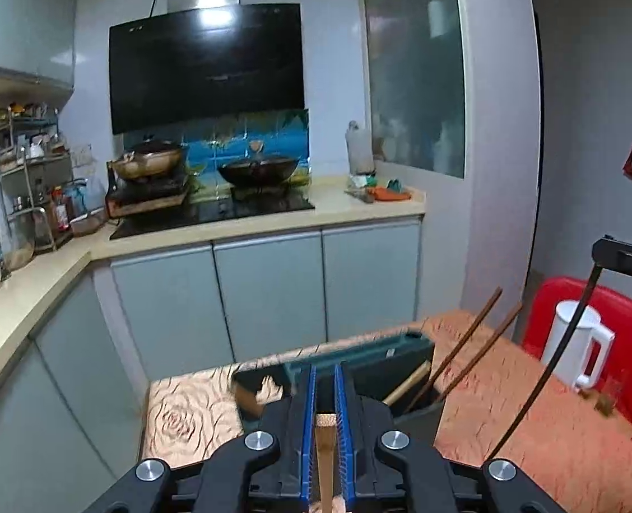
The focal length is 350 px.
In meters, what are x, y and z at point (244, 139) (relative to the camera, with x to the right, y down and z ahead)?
(-0.327, -0.542, 1.508)

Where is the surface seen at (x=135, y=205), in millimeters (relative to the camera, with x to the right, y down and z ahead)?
(-626, -190, 1080)

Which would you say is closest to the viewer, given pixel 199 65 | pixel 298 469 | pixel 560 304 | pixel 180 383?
pixel 298 469

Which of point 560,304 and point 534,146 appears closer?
point 560,304

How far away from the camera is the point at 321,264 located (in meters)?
1.197

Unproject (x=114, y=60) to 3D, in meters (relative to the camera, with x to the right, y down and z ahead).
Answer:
(-0.848, -0.857, 1.113)

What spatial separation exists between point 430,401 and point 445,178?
87.6 cm

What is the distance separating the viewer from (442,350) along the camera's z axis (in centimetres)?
57.9

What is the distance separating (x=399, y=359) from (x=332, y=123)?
1.454m

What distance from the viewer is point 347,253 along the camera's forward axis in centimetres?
120.8

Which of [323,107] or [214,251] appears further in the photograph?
[323,107]

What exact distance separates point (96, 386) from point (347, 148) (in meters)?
1.461

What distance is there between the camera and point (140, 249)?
1.022m

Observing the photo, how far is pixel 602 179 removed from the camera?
4.878 ft

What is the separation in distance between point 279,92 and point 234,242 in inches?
28.56

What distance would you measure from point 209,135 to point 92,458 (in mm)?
1352

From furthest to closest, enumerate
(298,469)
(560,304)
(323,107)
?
(323,107) > (560,304) > (298,469)

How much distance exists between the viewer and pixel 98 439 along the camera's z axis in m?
0.763

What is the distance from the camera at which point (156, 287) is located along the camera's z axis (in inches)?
42.23

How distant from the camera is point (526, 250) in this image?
1064mm

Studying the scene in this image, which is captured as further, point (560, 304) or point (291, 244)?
point (291, 244)

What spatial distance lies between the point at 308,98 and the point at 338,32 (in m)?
0.390

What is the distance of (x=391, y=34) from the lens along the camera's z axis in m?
1.213
